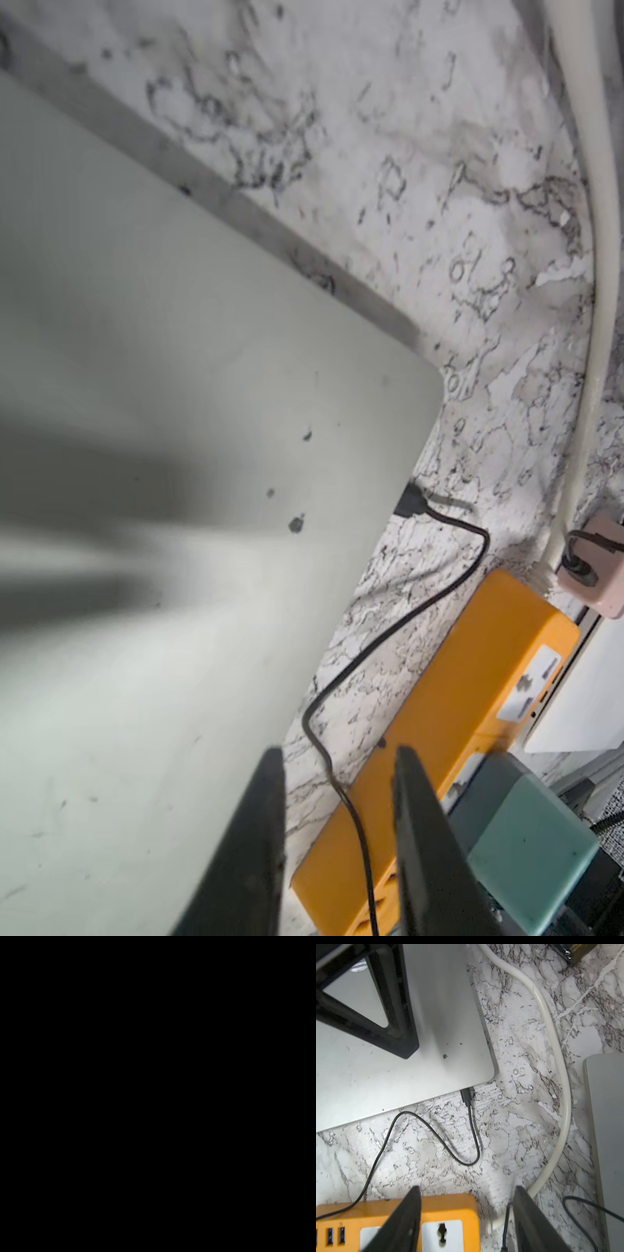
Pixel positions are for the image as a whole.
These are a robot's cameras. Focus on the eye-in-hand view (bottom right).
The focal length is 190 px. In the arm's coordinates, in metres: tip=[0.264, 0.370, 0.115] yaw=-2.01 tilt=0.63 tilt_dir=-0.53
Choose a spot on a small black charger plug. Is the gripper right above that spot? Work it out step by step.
Small black charger plug: pixel (467, 1096)
Spot straight below the gripper: (463, 1163)
Gap right in the picture: about 0.003 m
Gap up in the picture: about 0.060 m
Picture right, in the arm's axes = (cos(yaw), sin(yaw)) = (cos(-2.01), sin(-2.01)) = (-0.425, -0.905)
Picture up, in the arm's axes = (-sin(yaw), cos(yaw)) = (0.905, -0.425)
Move = gap right * picture right + gap up * picture up = 0.003 * (-0.425, -0.905) + 0.060 * (0.905, -0.425) = (0.053, -0.028) m
Target = tip + move = (0.264, 0.370) + (0.053, -0.028) = (0.317, 0.342) m
Distance to move = sqrt(0.053^2 + (-0.028)^2) = 0.060 m
Lined up (within 0.02 m)? 0.060 >= 0.02, so no
